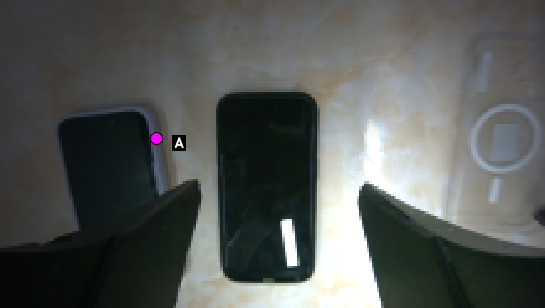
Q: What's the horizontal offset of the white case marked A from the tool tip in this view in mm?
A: 91 mm left
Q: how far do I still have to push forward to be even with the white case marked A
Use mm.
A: roughly 62 mm
